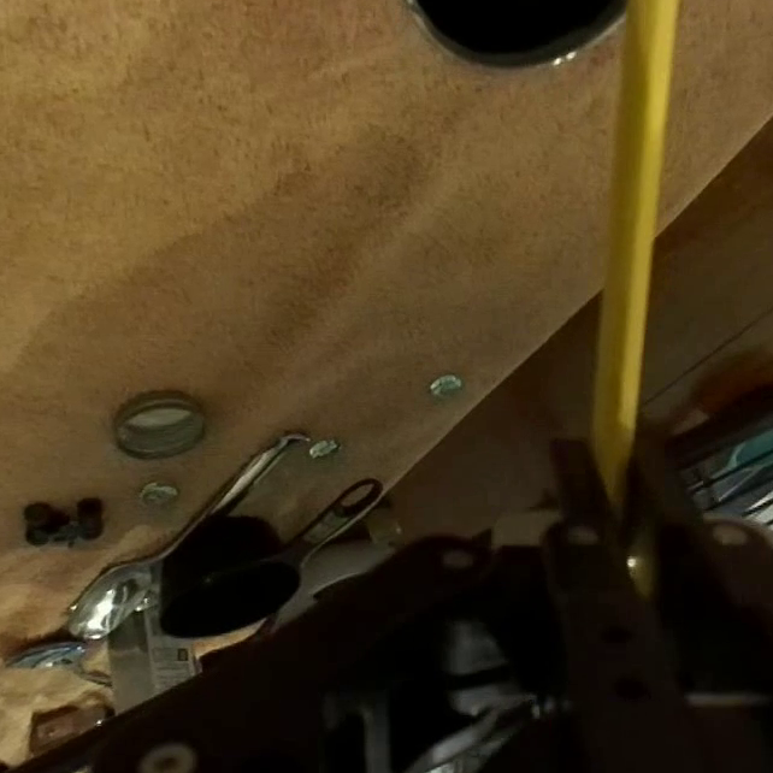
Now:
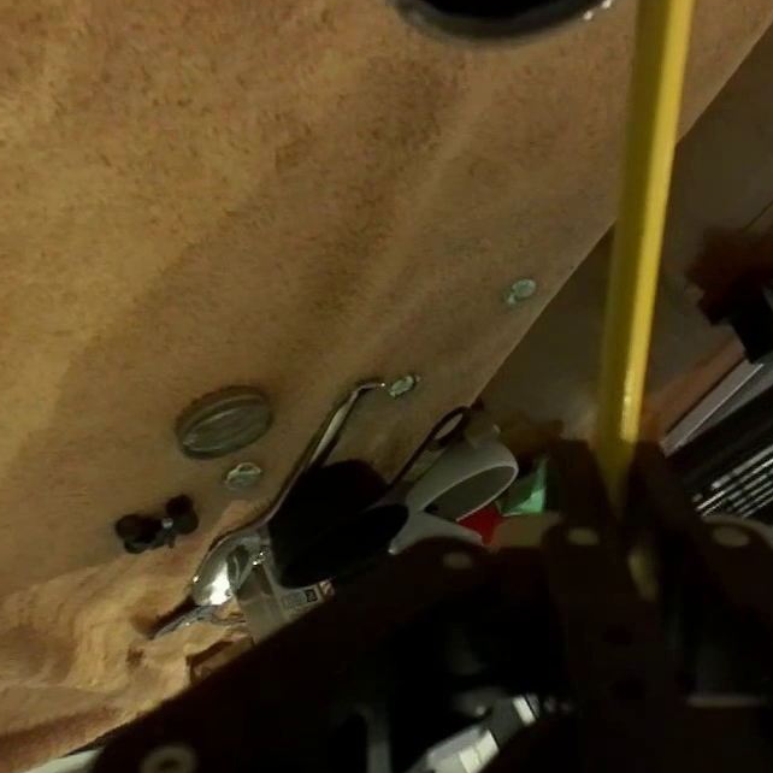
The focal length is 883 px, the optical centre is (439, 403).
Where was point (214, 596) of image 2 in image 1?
[91, 628]
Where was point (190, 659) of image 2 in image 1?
[37, 715]
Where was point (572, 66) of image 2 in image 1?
[522, 187]
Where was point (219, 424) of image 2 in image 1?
[155, 428]
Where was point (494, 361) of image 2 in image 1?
[409, 454]
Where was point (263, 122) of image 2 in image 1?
[275, 146]
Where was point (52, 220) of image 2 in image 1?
[87, 171]
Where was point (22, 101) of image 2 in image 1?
[103, 63]
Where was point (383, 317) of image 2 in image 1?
[324, 367]
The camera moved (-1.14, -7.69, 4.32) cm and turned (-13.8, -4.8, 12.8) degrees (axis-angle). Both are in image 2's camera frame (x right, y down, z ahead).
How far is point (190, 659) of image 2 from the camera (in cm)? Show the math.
In image 1: (37, 715)
Lens distortion: small
Without the rotation = (37, 715) rotated by (13.8, 4.8, -12.8) degrees = (193, 551)
Parallax in y = 551 − 659 = -108 px
Pixels from centre = 551 − 403 = 148 px
Depth = (focal length × move down − pixels from centre × move ahead) ÷ parallax = (883 × (-7.69) − 148 × 4.32) ÷ (-108) = (-6790.27 − 639.36) ÷ (-108) = -7429.63 ÷ (-108) = 68.8 cm
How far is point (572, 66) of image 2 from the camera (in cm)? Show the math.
In image 1: (522, 187)
Lens distortion: small
Without the rotation = (522, 187) rotated by (13.8, 4.8, -12.8) degrees = (528, -83)
Parallax in y = -83 − 66 = -149 px
Pixels from centre = -83 − 403 = -486 px
Depth = (focal length × move down − pixels from centre × move ahead) ÷ parallax = (883 × (-7.69) − (-486) × 4.32) ÷ (-149) = (-6790.27 − (-2099.52)) ÷ (-149) = -4690.75 ÷ (-149) = 31.5 cm
